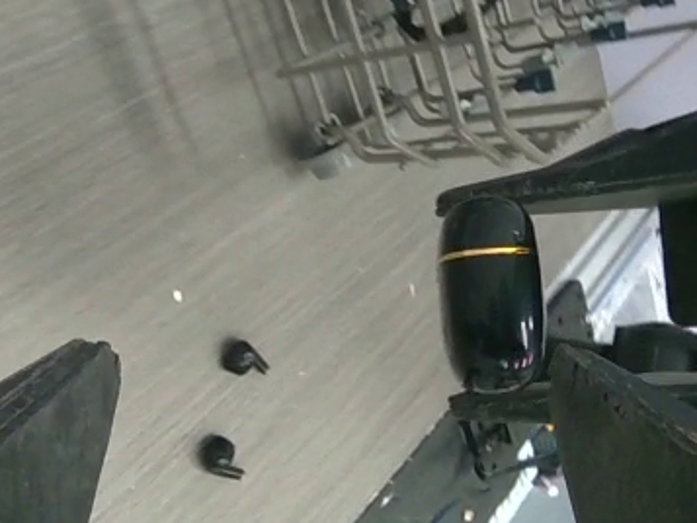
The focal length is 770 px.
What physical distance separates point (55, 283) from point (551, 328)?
1.402 ft

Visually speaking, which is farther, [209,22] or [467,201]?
[209,22]

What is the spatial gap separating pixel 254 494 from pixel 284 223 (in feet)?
0.484

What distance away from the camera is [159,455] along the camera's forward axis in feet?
1.203

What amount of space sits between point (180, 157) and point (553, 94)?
39.1 cm

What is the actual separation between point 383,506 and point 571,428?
15.06 inches

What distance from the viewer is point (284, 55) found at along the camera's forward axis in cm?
42.1

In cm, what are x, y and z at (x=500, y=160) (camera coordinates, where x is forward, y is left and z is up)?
(33.4, -6.6, 4.4)

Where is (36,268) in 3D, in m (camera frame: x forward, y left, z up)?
(0.319, 0.131, -0.003)

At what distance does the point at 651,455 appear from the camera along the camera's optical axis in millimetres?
97

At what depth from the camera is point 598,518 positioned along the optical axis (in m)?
0.117

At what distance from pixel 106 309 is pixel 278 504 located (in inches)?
6.14

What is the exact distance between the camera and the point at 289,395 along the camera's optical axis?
0.430 m

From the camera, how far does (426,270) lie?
0.523 m

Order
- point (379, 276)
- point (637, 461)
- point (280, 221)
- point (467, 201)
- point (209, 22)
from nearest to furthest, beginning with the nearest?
1. point (637, 461)
2. point (467, 201)
3. point (209, 22)
4. point (280, 221)
5. point (379, 276)

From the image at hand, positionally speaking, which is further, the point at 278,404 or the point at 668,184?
the point at 278,404

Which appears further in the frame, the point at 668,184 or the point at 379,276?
the point at 379,276

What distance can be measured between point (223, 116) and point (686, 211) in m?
0.243

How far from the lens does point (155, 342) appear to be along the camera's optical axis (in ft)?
1.192

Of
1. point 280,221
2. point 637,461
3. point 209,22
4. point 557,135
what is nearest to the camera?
point 637,461

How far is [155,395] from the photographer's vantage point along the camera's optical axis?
36.4 cm

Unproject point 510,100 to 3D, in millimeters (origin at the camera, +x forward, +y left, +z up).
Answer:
(607, -128, 128)

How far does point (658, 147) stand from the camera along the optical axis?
17.7cm
